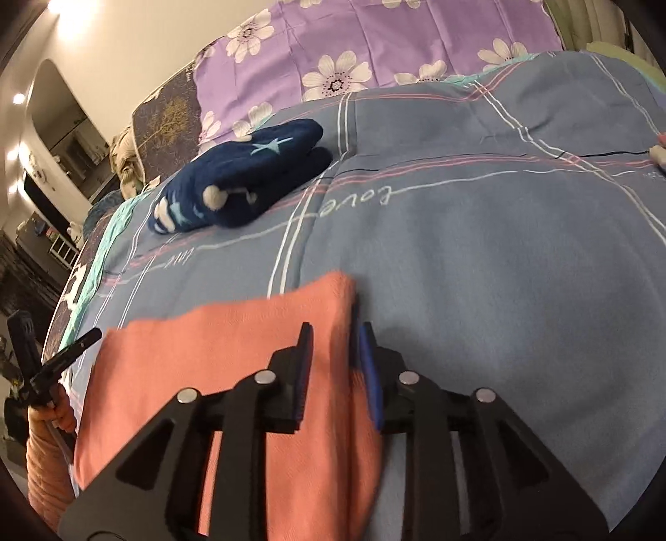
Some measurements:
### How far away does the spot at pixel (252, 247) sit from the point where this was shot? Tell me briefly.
The z-distance from the camera to the spot at pixel (252, 247) is 0.237 m.

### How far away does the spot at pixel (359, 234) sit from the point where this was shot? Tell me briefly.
The z-distance from the camera to the spot at pixel (359, 234) is 0.186 m.

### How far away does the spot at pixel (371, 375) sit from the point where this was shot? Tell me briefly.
The z-distance from the camera to the spot at pixel (371, 375) is 0.085 m.

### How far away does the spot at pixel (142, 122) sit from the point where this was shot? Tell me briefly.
The z-distance from the camera to the spot at pixel (142, 122) is 0.893 m.

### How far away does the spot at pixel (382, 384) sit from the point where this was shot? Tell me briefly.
The z-distance from the camera to the spot at pixel (382, 384) is 0.079 m.

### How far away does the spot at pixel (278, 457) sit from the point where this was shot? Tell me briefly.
The z-distance from the camera to the spot at pixel (278, 457) is 0.100 m.

